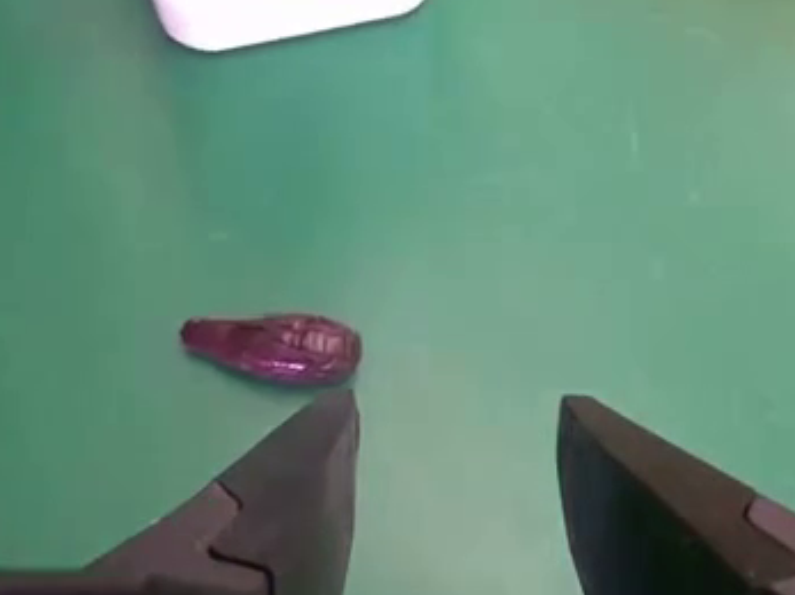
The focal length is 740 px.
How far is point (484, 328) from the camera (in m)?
0.27
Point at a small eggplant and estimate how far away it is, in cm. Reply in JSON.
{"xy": [296, 348], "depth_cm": 24.1}
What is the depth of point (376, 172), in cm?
29.8
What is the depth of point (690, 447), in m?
0.25
